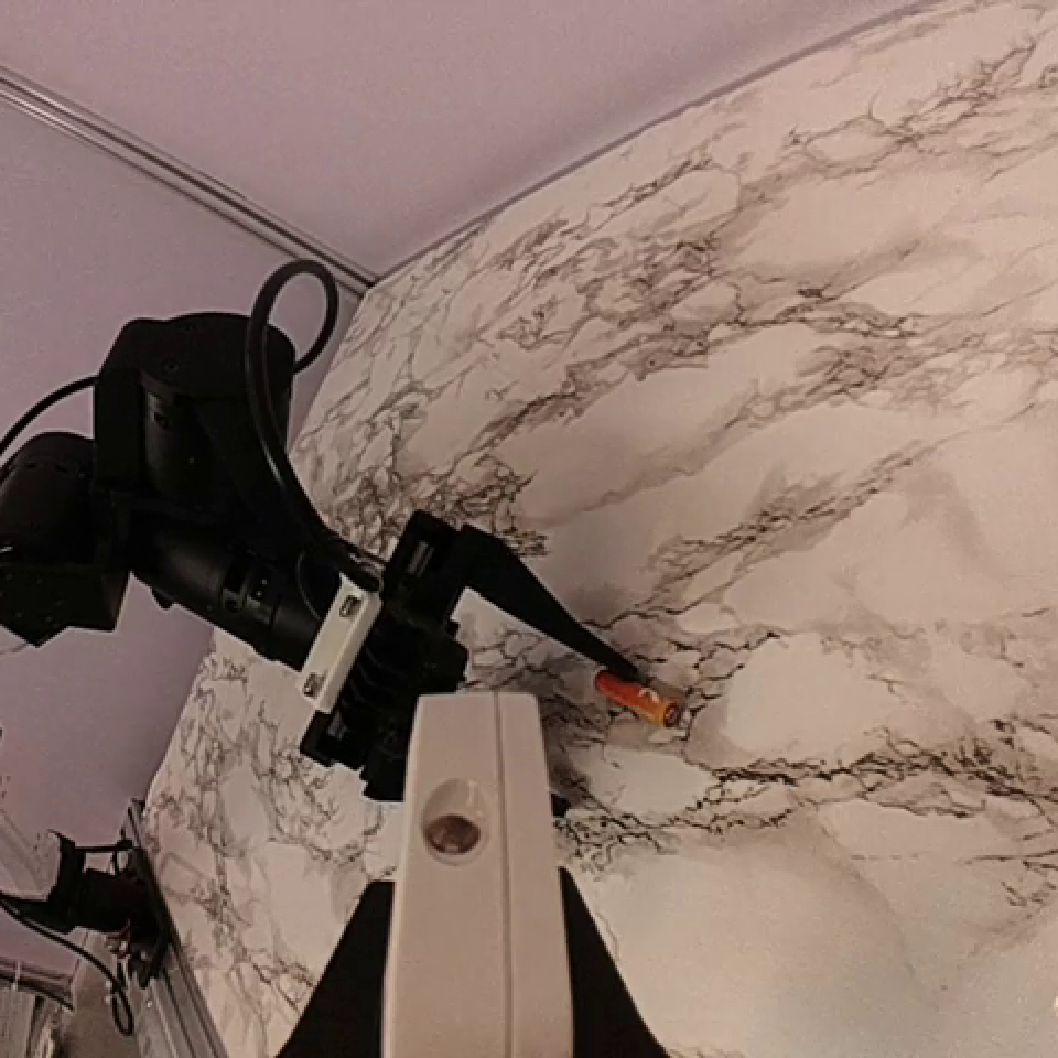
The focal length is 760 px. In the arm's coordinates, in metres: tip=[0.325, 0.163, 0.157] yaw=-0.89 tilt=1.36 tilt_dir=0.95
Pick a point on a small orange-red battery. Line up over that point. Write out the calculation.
Small orange-red battery: at (662, 710)
Where the gripper would land: (886, 947)
Error right in the image ≈ -0.060 m
Error up in the image ≈ 0.107 m
Image right, in the arm's axes = (cos(yaw), sin(yaw)) = (cos(-0.89), sin(-0.89)) = (0.629, -0.777)
Image up, in the arm's axes = (-sin(yaw), cos(yaw)) = (0.777, 0.629)
Move = error right × image right + error up × image up = -0.060 × (0.629, -0.777) + 0.107 × (0.777, 0.629) = (0.045, 0.114) m
Goal = tip + move = (0.325, 0.163) + (0.045, 0.114) = (0.370, 0.277) m
Distance to move = √(0.045² + 0.114²) = 0.123 m
Already lined up (within 0.02 m)? 0.123 ≥ 0.02, so no
